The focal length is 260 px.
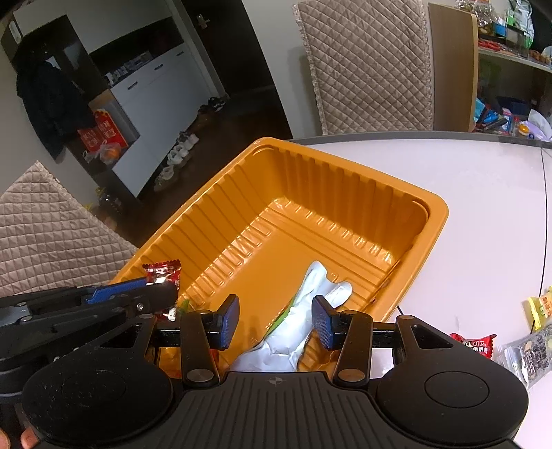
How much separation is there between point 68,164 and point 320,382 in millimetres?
2252

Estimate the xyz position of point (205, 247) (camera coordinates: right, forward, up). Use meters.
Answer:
(-0.077, 0.270, -0.009)

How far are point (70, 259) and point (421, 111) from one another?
1.25m

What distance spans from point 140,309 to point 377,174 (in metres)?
0.20

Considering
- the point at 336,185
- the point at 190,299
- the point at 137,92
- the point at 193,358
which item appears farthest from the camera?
the point at 137,92

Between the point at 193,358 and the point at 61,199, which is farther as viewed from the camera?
the point at 61,199

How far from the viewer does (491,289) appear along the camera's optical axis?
0.555ft

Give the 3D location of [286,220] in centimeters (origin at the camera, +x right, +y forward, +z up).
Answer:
(1.2, 28.4, 2.0)

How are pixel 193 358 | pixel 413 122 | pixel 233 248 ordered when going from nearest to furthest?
pixel 193 358
pixel 233 248
pixel 413 122

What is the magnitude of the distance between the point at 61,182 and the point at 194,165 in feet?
3.68

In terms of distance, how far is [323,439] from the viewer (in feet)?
0.12

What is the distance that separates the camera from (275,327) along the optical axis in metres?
0.19

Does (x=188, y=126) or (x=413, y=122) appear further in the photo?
(x=188, y=126)

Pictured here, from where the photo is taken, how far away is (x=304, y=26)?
2.050 ft

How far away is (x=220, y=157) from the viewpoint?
187.6cm

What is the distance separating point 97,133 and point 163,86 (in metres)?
0.74

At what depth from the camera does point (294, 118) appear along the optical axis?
1206mm

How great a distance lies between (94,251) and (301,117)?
3.564 ft

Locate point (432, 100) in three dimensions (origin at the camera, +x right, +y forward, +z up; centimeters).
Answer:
(56.3, 70.8, 50.0)

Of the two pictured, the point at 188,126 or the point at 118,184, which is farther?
the point at 188,126

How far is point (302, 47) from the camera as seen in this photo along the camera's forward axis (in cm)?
86.7

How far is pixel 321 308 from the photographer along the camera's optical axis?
0.12 m

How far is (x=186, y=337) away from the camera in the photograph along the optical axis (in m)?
0.08
